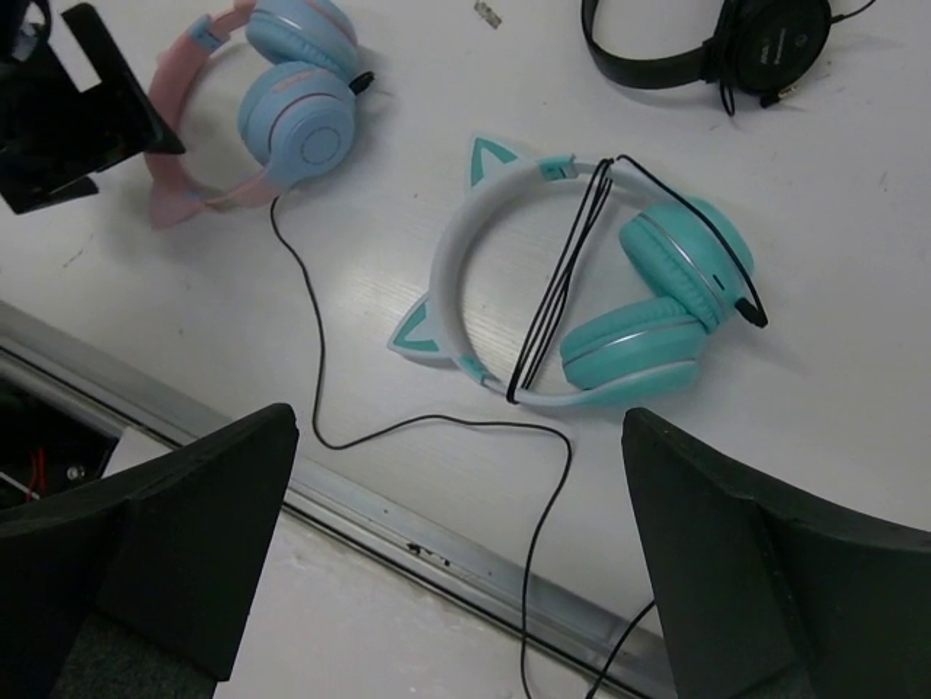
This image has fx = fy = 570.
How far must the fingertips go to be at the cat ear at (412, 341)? 10.5 in
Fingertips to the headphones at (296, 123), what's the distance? 13.2 in
